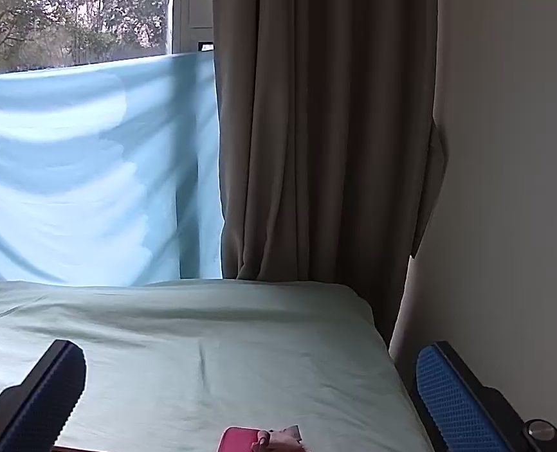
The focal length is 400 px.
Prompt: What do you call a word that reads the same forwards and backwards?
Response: A palindrome

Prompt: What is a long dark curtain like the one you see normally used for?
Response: Blocking light and giving privacy

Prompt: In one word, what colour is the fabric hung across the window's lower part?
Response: Blue

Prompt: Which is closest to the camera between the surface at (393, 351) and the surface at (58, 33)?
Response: the surface at (58, 33)

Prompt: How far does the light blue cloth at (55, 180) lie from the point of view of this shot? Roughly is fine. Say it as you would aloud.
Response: one hundred six centimetres

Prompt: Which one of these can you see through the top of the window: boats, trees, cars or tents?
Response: Trees

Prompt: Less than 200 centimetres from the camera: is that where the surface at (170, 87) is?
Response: yep

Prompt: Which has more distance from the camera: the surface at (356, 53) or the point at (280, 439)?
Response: the surface at (356, 53)

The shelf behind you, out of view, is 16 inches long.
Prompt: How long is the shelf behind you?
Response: 16 inches

